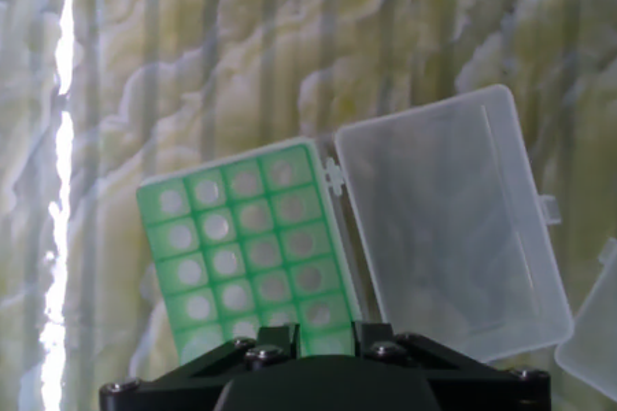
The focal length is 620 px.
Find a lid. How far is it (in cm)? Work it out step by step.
Location: (447, 204)
Opposite edges: (422, 106), (491, 359)
Size in the image = sqrt((491 - 422)**2 + (359 - 106)**2) = 262 px
Physical size ~ 17.5 cm
Distance from the camera = focal length * physical size / size in the image = 620 * 17.5 / 262 = 41.4 cm
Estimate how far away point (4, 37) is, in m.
0.429
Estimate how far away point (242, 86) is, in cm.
42.0
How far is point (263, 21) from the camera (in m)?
0.418
